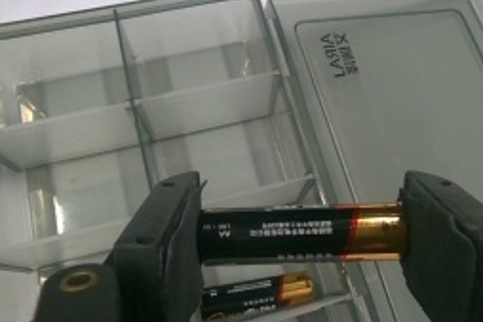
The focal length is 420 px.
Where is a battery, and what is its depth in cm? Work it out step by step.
Position in the image: (301, 233)
Opposite edges: (198, 236), (405, 231)
Size in the image = √((405 - 198)² + (236 - 231)²) = 207 px
Actual size ≈ 4.3 cm
Depth = focal length · actual size / size in the image = 420 · 4.3 / 207 = 8.7 cm
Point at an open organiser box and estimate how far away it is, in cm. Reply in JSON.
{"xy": [54, 90], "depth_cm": 21.2}
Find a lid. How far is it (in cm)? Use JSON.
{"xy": [423, 138], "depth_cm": 21.8}
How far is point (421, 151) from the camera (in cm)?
21.6
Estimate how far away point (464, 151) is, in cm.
21.8
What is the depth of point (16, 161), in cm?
18.8
